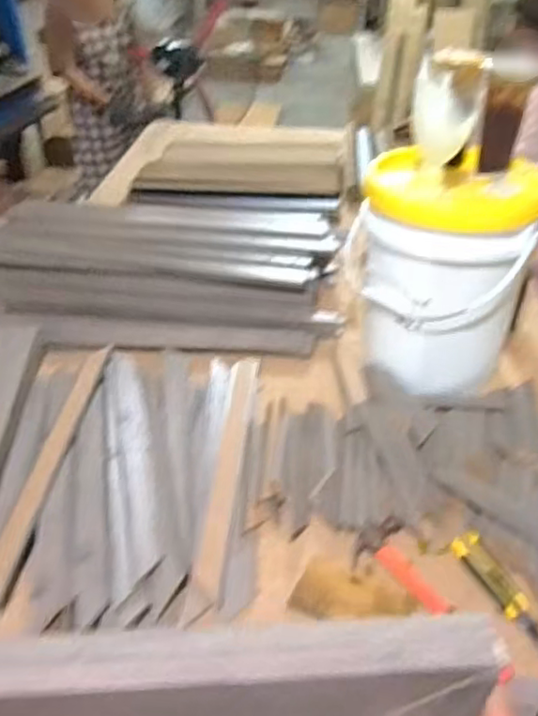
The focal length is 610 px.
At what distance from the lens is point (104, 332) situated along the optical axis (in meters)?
1.198

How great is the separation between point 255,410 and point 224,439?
86mm

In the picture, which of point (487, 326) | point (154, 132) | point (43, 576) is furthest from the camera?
point (154, 132)

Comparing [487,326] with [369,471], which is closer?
[369,471]

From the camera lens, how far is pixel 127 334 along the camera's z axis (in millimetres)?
1201

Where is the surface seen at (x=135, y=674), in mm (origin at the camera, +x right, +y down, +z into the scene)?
(-41, 97, 194)

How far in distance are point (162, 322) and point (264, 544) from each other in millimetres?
540

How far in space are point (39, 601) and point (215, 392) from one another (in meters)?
0.447

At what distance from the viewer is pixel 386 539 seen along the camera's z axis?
0.857 meters

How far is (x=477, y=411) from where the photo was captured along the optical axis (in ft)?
3.376

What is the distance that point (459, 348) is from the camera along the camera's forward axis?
1025 millimetres

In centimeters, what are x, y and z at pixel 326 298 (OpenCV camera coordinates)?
(13.5, -13.9, 141.9)

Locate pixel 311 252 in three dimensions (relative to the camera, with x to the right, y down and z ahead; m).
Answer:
(0.093, -0.229, 1.316)

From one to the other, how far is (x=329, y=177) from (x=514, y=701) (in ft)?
4.892

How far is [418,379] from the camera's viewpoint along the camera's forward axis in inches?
41.63

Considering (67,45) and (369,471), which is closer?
(369,471)

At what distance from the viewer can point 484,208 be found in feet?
3.020

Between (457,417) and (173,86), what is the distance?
1.966 m

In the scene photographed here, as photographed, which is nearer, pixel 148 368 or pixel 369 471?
pixel 369 471

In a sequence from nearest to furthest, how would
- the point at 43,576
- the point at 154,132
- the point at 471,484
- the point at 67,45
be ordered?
the point at 43,576
the point at 471,484
the point at 154,132
the point at 67,45

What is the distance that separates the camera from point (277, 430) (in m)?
1.017

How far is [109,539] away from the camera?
0.832m

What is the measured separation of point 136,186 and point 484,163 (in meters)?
1.045
